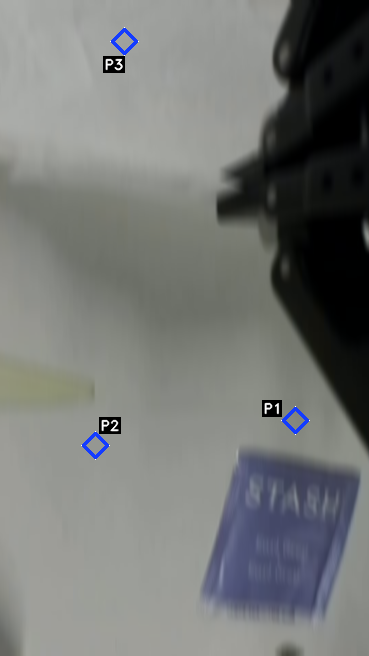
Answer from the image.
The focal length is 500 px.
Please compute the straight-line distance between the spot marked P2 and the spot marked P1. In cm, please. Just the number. 9.3
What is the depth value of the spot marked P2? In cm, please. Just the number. 22.3
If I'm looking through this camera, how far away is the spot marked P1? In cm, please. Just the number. 24.0
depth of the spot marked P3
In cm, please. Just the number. 18.8
